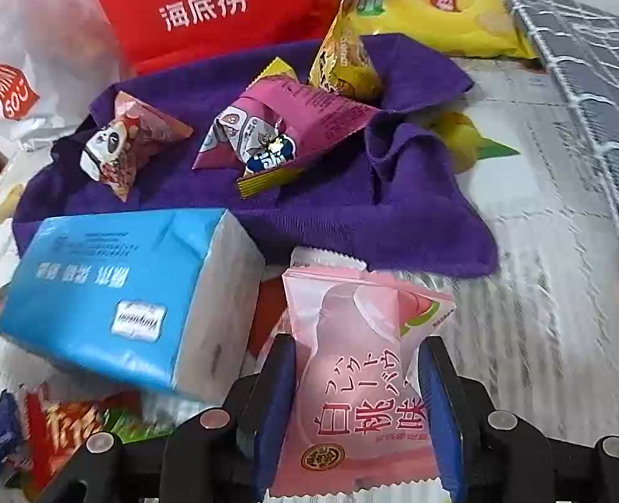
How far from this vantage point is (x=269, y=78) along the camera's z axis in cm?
22.2

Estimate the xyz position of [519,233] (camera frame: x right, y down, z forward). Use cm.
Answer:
(11.5, -1.0, 19.2)

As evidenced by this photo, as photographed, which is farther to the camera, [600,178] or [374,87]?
[374,87]

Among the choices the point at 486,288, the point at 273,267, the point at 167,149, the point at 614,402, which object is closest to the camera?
the point at 614,402

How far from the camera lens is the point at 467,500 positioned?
0.199 feet

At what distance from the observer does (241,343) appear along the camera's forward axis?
0.190 m

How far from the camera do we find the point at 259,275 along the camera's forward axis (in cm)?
21.3

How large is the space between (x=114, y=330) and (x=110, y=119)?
0.973 ft

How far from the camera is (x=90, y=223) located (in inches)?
7.61

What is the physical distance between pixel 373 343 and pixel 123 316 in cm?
11.1

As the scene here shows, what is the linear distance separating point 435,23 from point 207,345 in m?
0.319

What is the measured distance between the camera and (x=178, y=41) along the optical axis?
337 millimetres

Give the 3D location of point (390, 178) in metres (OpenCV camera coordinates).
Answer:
(0.044, -0.040, 0.209)

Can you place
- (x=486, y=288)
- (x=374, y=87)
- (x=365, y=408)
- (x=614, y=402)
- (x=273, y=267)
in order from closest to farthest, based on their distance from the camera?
(x=365, y=408) → (x=614, y=402) → (x=486, y=288) → (x=273, y=267) → (x=374, y=87)

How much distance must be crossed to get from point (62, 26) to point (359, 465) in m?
0.488

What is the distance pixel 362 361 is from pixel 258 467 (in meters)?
0.041

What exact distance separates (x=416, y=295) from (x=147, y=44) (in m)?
0.388

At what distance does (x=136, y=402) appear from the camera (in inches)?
7.18

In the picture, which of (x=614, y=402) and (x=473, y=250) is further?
(x=473, y=250)

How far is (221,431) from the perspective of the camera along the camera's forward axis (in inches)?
2.93

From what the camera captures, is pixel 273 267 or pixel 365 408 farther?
pixel 273 267

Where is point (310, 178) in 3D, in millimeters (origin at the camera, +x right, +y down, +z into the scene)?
(0, -45, 239)

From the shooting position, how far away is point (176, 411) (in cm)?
18.2
